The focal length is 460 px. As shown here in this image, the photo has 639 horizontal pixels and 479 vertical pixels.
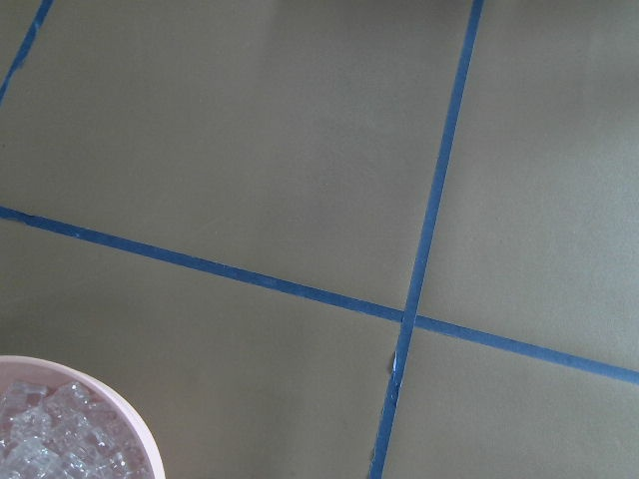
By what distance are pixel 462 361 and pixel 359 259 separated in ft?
0.390

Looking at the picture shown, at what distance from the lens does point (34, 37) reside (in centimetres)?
43.1

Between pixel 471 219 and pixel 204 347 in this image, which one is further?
pixel 471 219

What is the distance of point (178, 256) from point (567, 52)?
416 mm

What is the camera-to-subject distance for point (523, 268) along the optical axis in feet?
1.312

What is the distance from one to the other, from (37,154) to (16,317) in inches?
5.60

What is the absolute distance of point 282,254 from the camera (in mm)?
394

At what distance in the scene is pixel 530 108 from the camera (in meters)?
0.434

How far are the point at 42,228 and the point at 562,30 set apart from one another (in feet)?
1.701

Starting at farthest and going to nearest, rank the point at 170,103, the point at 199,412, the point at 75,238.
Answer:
the point at 170,103, the point at 75,238, the point at 199,412

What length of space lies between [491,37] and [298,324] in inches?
13.11

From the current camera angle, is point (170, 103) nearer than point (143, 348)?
No

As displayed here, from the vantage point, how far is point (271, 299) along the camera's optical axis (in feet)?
1.265

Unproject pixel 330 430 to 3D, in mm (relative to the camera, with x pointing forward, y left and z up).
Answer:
(365, -8, -152)

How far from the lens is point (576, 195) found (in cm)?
41.7

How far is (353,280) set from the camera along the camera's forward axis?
392mm

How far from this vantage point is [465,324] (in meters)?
0.387

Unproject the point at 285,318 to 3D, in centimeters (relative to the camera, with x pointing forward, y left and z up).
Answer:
(38.2, 3.0, -6.7)

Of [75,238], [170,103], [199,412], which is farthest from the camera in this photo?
[170,103]

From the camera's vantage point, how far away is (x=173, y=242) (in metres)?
0.393

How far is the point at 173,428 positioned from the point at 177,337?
6.9 cm

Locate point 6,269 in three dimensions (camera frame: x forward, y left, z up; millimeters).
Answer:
(382, 261, -27)

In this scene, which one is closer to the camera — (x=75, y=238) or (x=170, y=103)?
(x=75, y=238)
